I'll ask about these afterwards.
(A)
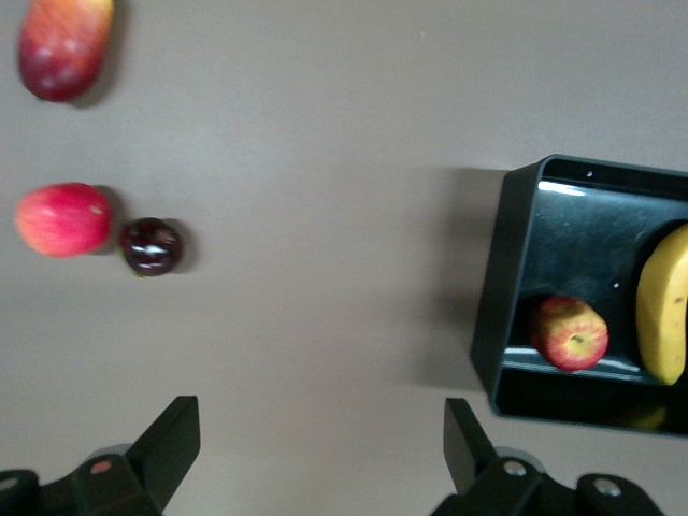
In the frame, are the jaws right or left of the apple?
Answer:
Left.
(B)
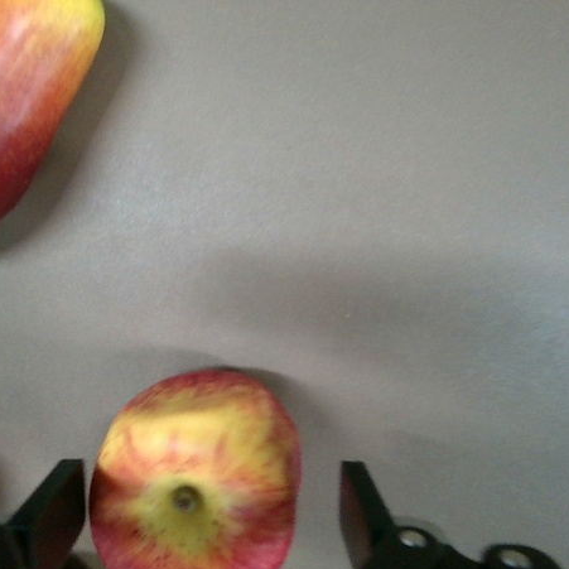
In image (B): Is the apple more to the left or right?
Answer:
Left.
